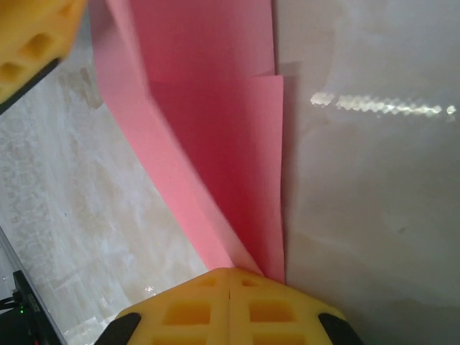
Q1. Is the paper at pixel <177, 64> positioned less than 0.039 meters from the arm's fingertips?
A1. No.

